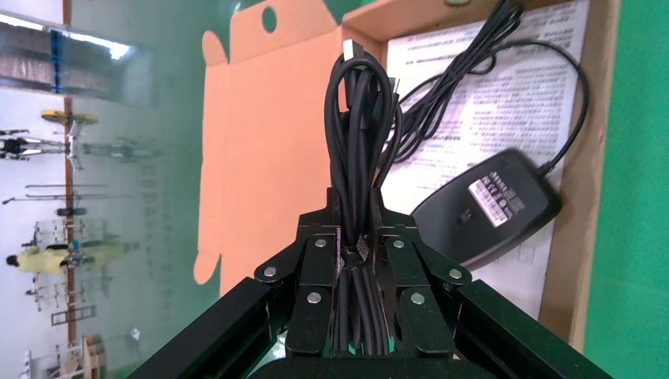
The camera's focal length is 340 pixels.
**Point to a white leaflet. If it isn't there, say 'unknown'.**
(506, 87)

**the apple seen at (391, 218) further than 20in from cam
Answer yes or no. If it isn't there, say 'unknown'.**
unknown

